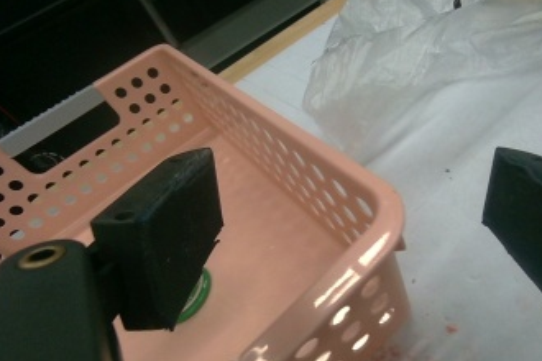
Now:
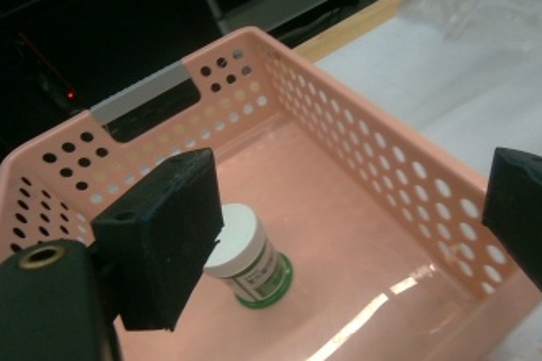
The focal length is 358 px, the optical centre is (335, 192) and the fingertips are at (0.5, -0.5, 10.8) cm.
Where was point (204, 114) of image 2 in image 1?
[126, 136]
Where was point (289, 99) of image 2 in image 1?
[213, 115]
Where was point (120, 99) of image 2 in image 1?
[29, 128]
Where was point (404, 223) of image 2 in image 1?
[331, 232]
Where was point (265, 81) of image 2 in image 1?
[187, 97]
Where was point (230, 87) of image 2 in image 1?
[151, 107]
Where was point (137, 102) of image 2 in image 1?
[48, 130]
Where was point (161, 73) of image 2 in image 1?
[72, 98]
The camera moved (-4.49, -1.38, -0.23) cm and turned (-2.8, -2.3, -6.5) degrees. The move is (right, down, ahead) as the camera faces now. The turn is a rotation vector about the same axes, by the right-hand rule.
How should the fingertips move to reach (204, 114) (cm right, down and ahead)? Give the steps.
In image 1: (126, 136)
Lens distortion: small
With the camera's turn undone = (126, 136) rotated by (2.8, 2.3, 6.5) degrees = (151, 97)
Shift in x = 151 - 204 = -53 px
Pixels from centre = 151 - 335 = -184 px
Depth = (focal length × move right - pixels from centre × move ahead) / shift = (358 × (-4.49) - (-184) × (-0.23)) / (-53) = (-1607.42 - 42.32) / (-53) = -1649.74 / (-53) = 31.1 cm
Right of the camera ≈ -11.5 cm
Down from the camera ≈ -6.9 cm
From the fingertips = (right, down, depth) - fingertips = (-11.5, -6.9, 31.1) - (0.5, -0.5, 10.8) = (-12.0, -6.4, 20.3) cm
Would closing now pinch that exact spot? no
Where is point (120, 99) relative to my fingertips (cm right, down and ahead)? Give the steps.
In image 1: (29, 128)
Lens distortion: small
With the camera's turn undone = (29, 128) rotated by (2.8, 2.3, 6.5) degrees = (59, 79)
Shift in x = 59 - 120 = -61 px
Pixels from centre = 59 - 335 = -276 px
Depth = (focal length × move right - pixels from centre × move ahead) / shift = (358 × (-4.49) - (-276) × (-0.23)) / (-61) = (-1607.42 - 63.48) / (-61) = -1670.9 / (-61) = 27.4 cm
Right of the camera ≈ -16.6 cm
Down from the camera ≈ -7.2 cm
From the fingertips = (right, down, depth) - fingertips = (-16.6, -7.2, 27.4) - (0.5, -0.5, 10.8) = (-17.1, -6.7, 16.6) cm
Would closing now pinch that exact spot? no
